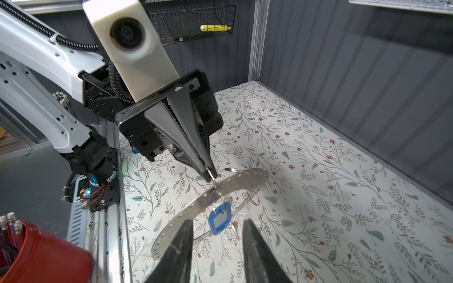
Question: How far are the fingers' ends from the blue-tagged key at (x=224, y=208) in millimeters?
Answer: 26 millimetres

